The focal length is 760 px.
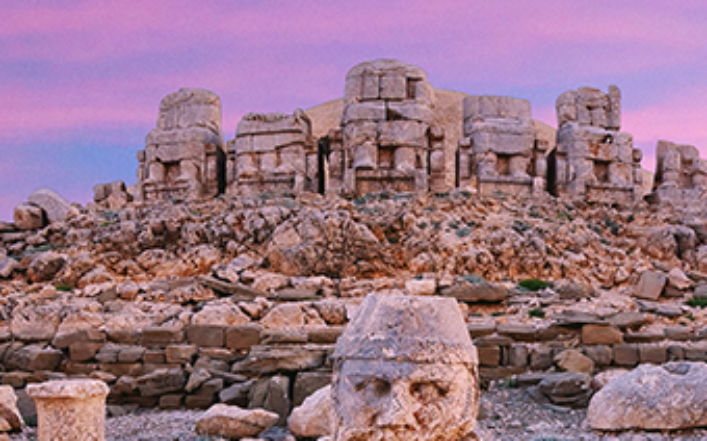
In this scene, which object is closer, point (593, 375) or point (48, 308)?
point (593, 375)

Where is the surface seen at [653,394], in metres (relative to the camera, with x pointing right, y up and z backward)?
(4.40, -2.52, -10.32)

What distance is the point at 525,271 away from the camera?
19.2 meters

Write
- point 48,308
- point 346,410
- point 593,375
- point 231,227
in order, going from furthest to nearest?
point 231,227, point 48,308, point 593,375, point 346,410

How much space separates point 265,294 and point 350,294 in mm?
1820

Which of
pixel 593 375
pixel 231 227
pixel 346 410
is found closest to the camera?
pixel 346 410

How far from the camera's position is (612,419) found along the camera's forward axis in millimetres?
10340

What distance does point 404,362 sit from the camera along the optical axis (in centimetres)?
712

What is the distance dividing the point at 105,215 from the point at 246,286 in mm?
8079

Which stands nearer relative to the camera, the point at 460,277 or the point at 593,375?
the point at 593,375

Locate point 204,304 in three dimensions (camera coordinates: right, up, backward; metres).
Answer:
(-2.97, -1.82, -16.42)

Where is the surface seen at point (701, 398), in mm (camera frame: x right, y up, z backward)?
(5107, -2578, -10213)

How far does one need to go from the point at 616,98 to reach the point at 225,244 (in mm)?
13708

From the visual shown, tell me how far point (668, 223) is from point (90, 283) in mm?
16677

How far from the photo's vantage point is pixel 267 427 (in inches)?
429

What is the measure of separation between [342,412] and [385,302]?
116 cm

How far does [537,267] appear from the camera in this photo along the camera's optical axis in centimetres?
1916

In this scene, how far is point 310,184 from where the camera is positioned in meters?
25.0

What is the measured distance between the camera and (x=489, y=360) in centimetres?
1371

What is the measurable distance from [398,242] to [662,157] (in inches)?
476

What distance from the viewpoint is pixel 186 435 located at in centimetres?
1104

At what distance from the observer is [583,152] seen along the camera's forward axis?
24.5 m

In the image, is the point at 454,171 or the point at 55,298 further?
the point at 454,171
